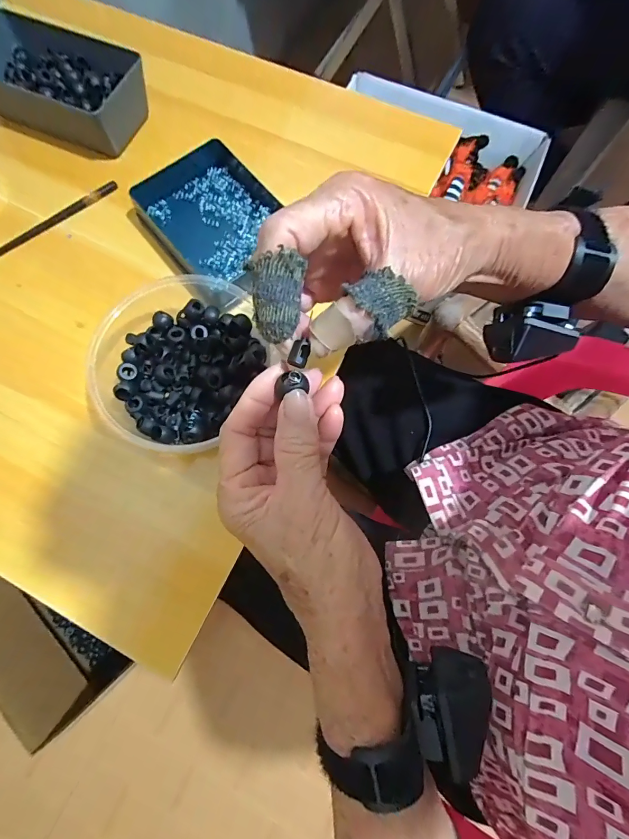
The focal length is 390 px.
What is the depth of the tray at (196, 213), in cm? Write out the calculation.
Edges: (154, 174), (249, 288)
Actual size ≈ 14.4 cm
Size in pixels = √((249 − 154)² + (288 − 174)²) = 148 px
Depth = focal length × actual size / size in pixels = 390 × 14.4 / 148 = 37.9 cm
